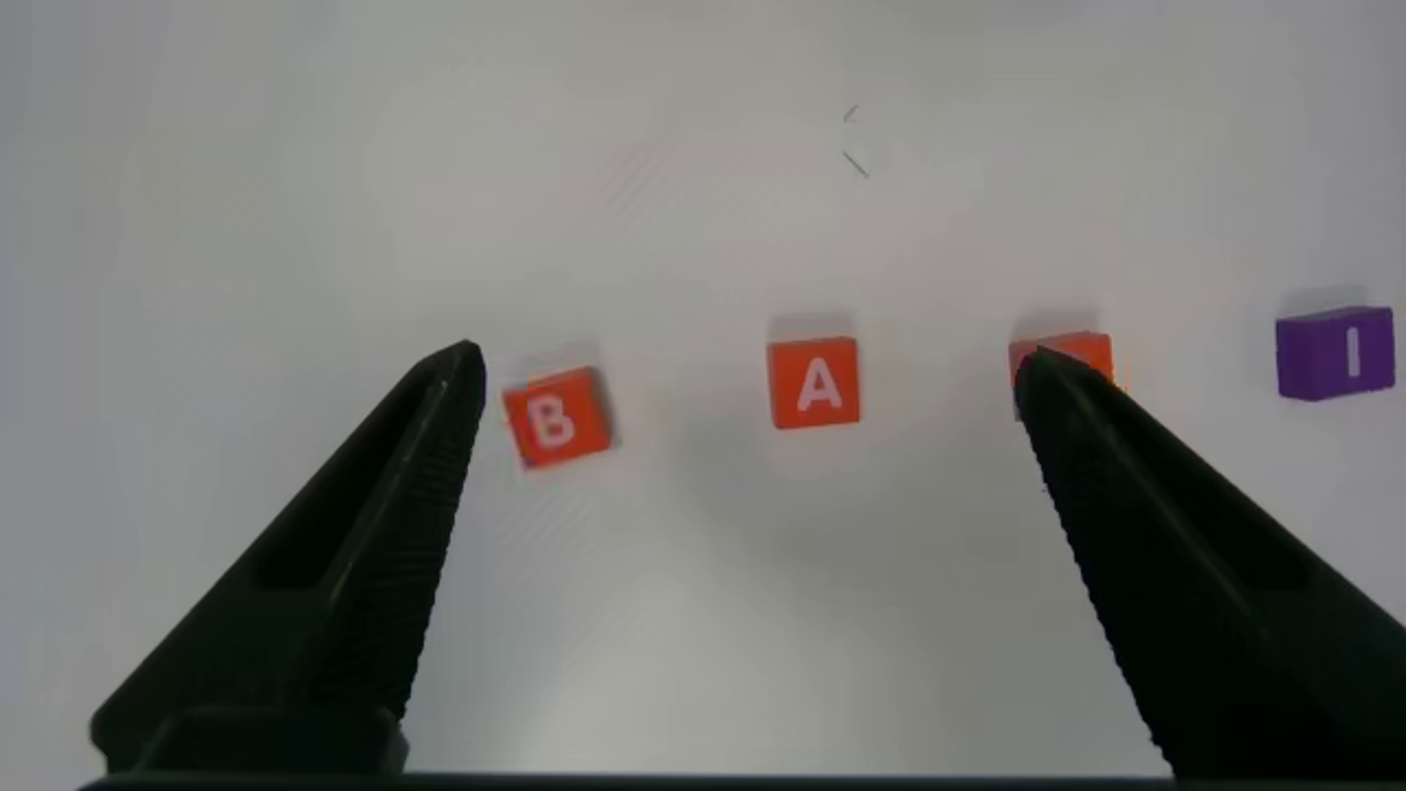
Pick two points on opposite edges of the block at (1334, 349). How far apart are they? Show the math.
Real span: about 3.0 cm
Opposite edges: (1329, 313), (1342, 393)
Apparent span = sqrt((1342 - 1329)^2 + (393 - 313)^2) = 81 px
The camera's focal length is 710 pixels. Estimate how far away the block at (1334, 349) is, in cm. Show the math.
Depth = focal length * real span / apparent span = 710 * 3.0 / 81 = 26.3 cm
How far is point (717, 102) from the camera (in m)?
0.25
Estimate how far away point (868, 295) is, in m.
0.26
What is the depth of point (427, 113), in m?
0.25
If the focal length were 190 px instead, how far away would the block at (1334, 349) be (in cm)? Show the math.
Depth = focal length * real span / apparent span = 190 * 3.0 / 81 = 7.0 cm
